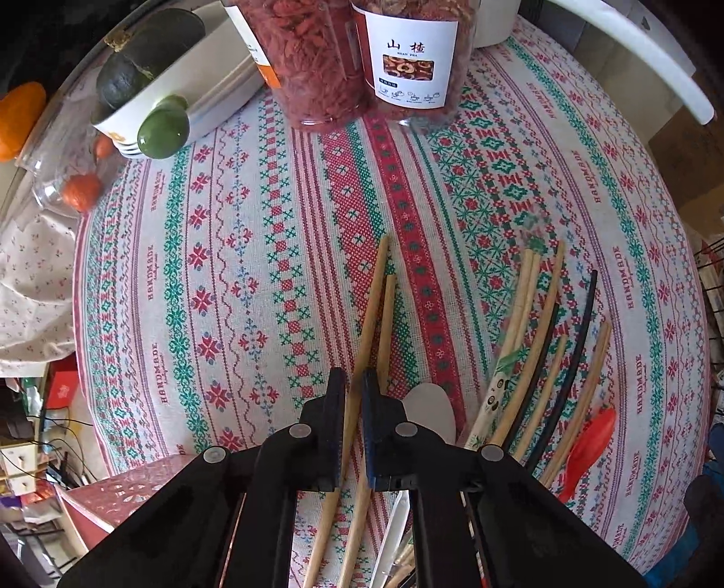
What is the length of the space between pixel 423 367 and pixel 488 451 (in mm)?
63

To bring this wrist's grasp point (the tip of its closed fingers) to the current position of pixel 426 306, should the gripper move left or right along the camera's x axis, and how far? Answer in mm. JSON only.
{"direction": "right", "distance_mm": 35}

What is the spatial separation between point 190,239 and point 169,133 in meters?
0.073

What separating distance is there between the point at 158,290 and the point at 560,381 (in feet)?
0.830

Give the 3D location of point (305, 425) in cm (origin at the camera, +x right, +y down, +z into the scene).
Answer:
(-1.5, 3.8, 8.2)

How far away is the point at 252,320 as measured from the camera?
0.143 metres

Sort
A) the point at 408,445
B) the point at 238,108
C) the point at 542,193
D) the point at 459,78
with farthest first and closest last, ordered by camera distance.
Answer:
1. the point at 238,108
2. the point at 542,193
3. the point at 459,78
4. the point at 408,445

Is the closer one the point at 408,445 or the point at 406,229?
the point at 408,445

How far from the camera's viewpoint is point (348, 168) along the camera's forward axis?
0.145 metres

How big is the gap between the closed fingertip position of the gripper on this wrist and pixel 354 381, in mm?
2

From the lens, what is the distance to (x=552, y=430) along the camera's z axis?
0.357 feet

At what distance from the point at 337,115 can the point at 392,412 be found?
0.160 meters

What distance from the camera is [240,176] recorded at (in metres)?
0.155

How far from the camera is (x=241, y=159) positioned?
15.7 centimetres

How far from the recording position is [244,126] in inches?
6.34

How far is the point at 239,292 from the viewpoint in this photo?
0.146m

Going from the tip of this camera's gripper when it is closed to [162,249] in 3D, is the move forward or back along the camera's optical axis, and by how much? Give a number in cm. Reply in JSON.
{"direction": "forward", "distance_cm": 2.8}

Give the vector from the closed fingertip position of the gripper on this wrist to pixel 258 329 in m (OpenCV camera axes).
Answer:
(-0.051, -0.022, 0.012)

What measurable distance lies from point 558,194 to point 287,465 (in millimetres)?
189

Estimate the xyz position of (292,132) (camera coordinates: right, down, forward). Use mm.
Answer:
(-40, -113, 154)

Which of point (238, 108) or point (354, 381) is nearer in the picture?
point (354, 381)

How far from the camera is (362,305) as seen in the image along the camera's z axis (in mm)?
136

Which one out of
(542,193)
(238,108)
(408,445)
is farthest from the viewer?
(238,108)

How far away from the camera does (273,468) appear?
0.205 ft

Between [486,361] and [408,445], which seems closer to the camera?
[408,445]

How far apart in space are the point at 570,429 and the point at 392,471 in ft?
0.379

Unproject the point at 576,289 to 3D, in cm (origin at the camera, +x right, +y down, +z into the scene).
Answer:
(12.4, -0.9, 11.8)
